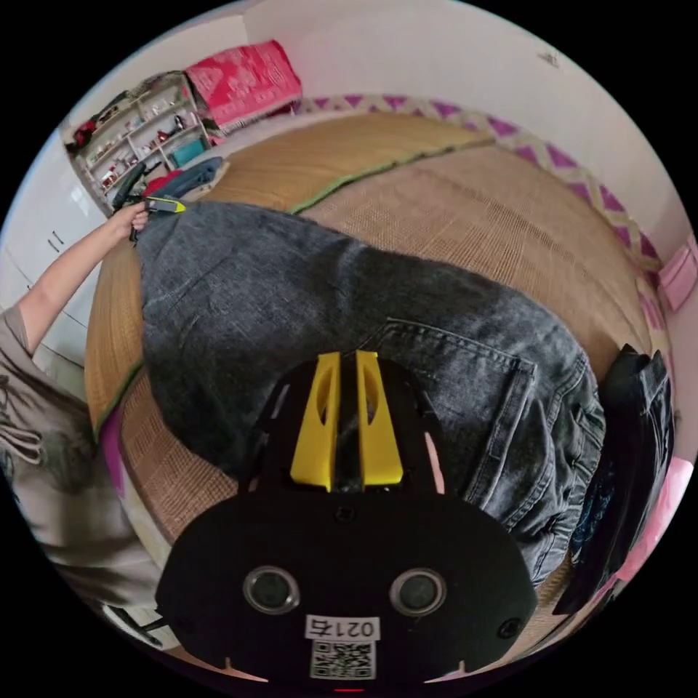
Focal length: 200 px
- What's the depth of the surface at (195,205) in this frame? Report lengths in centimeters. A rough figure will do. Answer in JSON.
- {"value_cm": 38}
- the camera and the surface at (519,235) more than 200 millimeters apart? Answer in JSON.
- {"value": true}
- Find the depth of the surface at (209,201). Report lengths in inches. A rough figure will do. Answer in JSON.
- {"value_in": 15}
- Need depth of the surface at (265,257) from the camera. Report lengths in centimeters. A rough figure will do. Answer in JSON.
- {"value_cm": 26}
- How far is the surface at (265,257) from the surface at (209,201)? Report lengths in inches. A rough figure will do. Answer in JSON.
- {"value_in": 15}
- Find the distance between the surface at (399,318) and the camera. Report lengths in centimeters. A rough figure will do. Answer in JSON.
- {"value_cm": 20}
